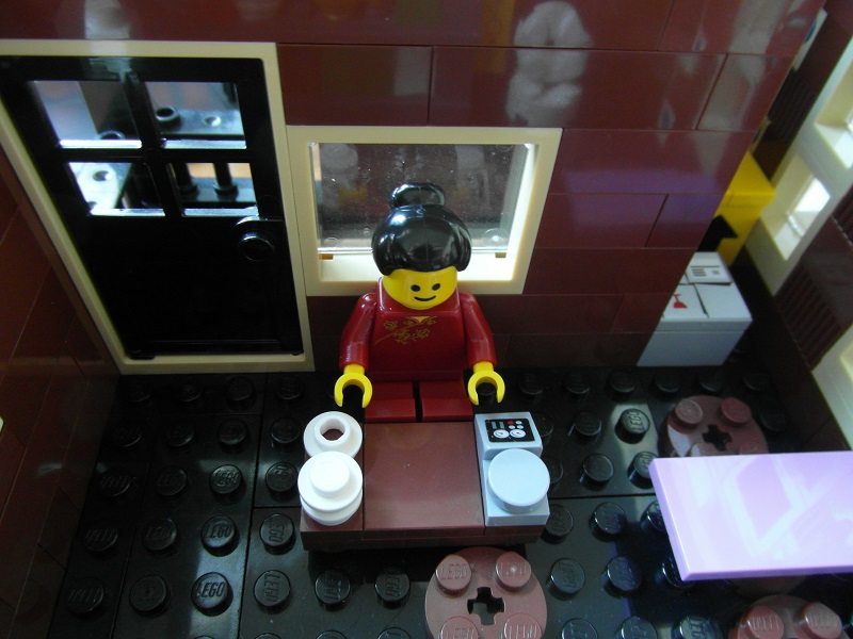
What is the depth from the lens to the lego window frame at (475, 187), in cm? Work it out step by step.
Opposite edges: (293, 196), (546, 199)
True size across the view ≈ 3.5 cm
Size in the image = √((546 − 293)² + (199 − 196)²) = 253 px
Focal length ≈ 590 px
Depth = focal length × true size ÷ size in the image = 590 × 3.5 ÷ 253 = 8.2 cm
